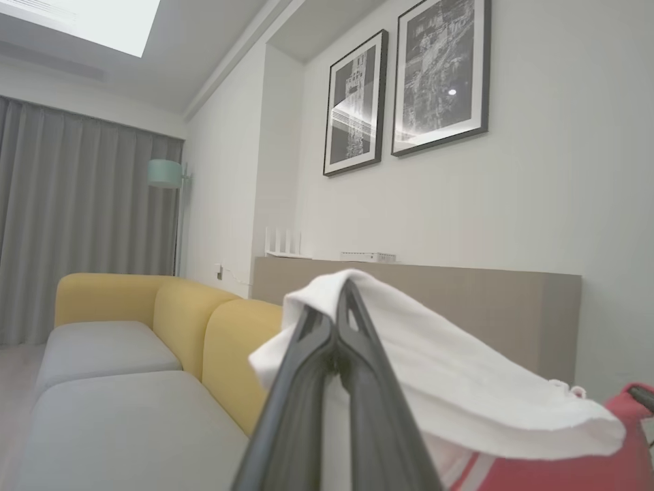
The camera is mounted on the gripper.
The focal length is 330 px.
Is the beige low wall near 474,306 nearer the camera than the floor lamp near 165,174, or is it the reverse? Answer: The nearer one is the beige low wall.
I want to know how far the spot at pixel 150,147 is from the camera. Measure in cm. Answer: Somewhere near 344 cm.
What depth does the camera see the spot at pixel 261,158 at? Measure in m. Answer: Close to 1.98 m.
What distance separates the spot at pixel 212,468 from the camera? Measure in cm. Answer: 76 cm, roughly.
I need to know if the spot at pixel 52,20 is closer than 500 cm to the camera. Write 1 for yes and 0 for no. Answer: 1
